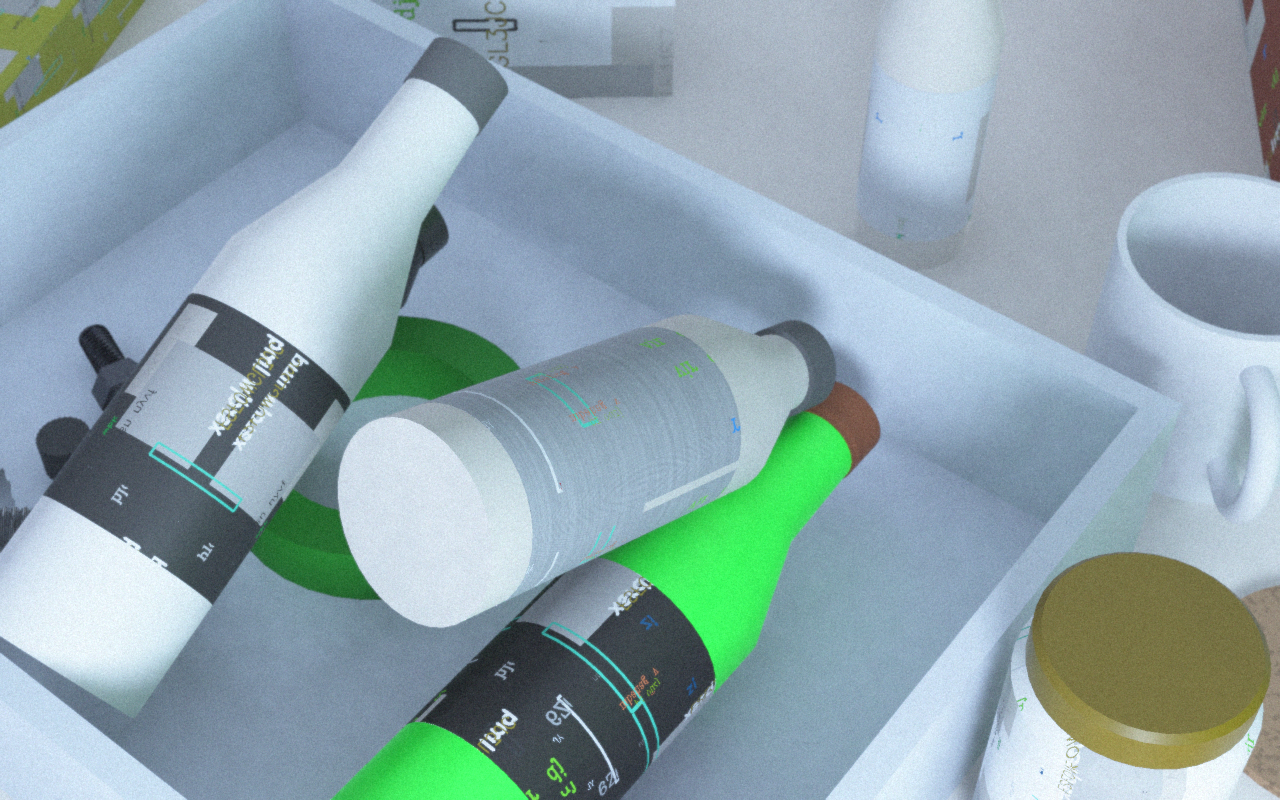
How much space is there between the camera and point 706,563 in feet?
1.807

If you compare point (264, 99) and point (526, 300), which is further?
point (264, 99)

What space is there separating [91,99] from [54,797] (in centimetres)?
27.6

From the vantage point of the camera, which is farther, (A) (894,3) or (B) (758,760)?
(A) (894,3)

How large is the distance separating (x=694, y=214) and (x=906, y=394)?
0.099 m

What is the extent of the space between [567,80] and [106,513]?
340mm

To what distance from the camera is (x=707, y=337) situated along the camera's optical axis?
547mm

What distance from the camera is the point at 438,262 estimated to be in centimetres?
72.4

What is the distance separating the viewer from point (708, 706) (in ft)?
1.915

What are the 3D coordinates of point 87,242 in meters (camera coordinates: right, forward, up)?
(-0.215, 0.714, 0.061)

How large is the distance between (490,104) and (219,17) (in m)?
0.175

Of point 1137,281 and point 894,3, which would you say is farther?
point 894,3

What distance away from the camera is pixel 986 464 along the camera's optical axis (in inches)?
25.11

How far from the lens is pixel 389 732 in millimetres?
576

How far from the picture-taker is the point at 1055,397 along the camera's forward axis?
0.597m

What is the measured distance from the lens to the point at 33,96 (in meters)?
0.766

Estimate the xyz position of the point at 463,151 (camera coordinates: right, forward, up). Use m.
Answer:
(-0.057, 0.595, 0.081)

